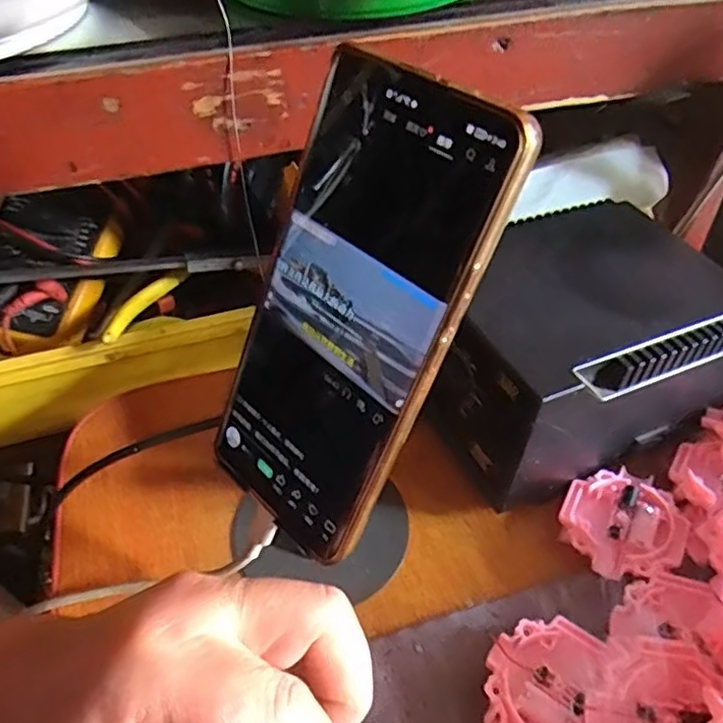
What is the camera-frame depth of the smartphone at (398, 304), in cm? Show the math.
Opposite edges: (455, 85), (276, 526)
True size parallel to the image plane ≈ 16.1 cm
Size in pixels = √((455 − 276)² + (526 − 85)²) = 476 px
Focal length ≈ 620 px
Distance = focal length × true size / size in pixels = 620 × 16.1 / 476 = 21.0 cm
